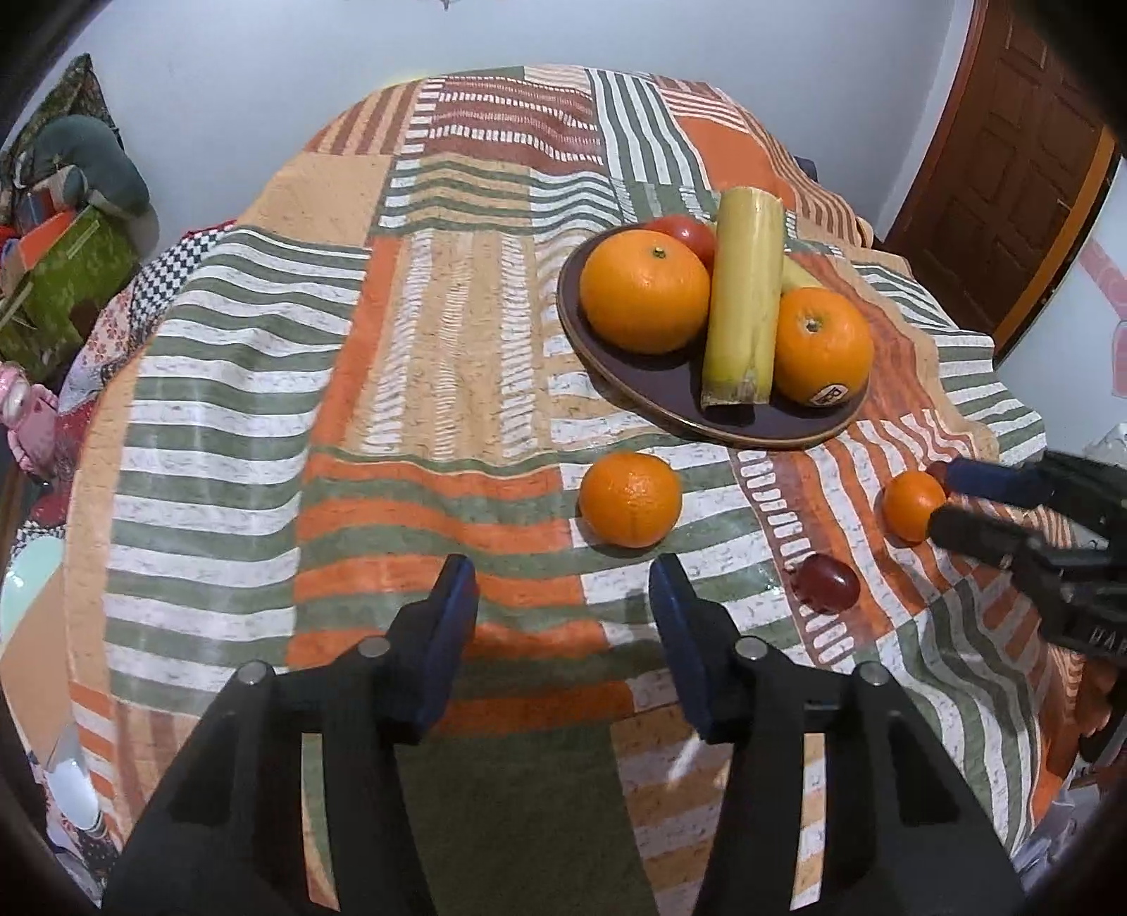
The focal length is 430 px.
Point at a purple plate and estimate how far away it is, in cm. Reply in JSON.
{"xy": [634, 384], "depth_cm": 19.2}
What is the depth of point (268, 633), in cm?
12.8
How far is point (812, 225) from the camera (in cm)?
38.0
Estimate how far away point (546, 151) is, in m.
0.335
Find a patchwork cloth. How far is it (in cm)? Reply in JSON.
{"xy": [282, 366], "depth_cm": 18.8}
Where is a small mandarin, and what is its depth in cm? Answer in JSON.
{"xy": [630, 499], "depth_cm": 14.2}
